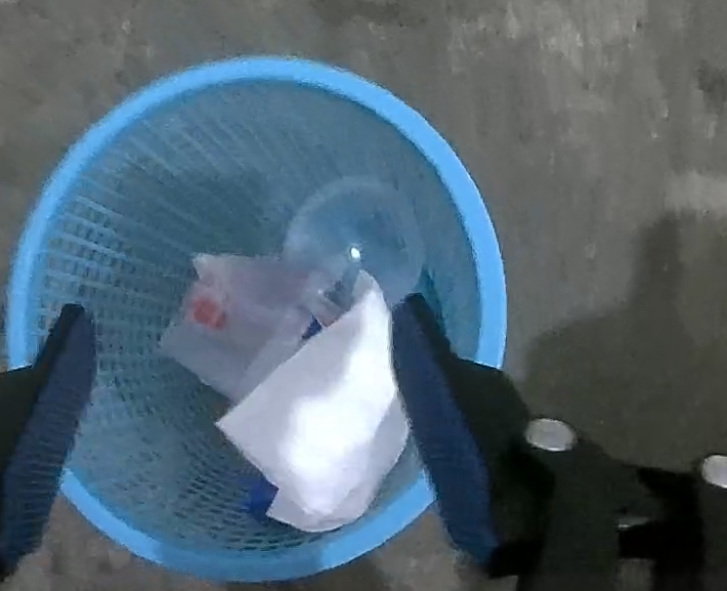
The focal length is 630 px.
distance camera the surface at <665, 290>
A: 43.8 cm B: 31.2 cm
A

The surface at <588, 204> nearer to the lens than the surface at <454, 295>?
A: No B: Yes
A

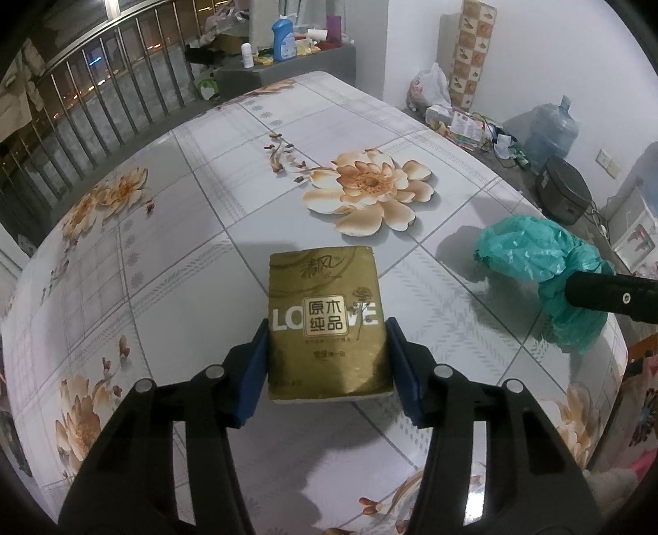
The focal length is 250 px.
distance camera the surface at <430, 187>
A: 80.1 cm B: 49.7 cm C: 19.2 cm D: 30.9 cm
C

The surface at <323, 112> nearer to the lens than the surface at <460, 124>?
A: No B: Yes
B

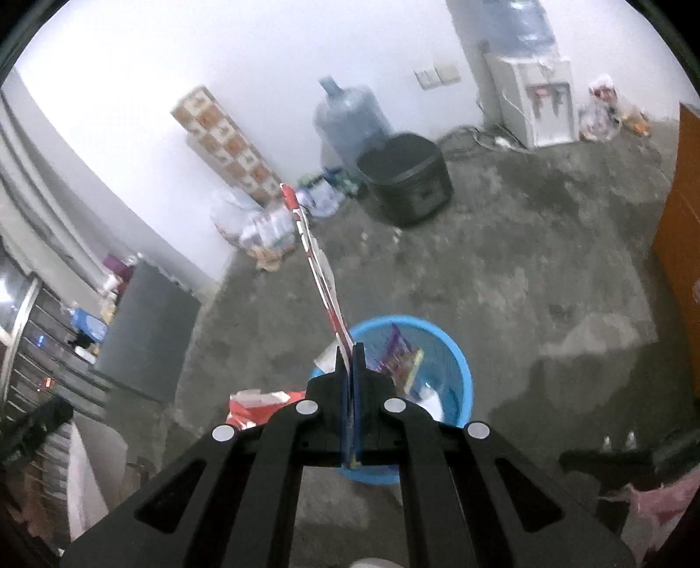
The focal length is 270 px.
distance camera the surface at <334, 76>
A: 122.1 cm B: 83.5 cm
B

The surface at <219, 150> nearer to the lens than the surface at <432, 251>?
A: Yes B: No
B

